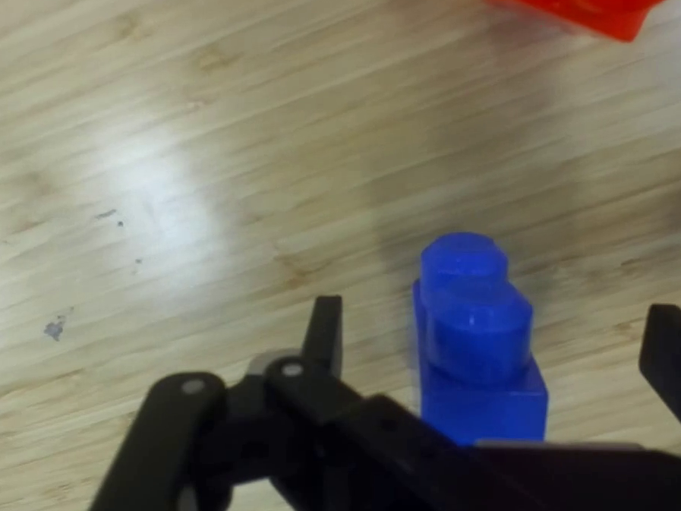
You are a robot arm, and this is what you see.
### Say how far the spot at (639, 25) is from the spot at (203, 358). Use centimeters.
17.6 cm

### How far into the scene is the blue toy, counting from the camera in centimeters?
13.5 cm

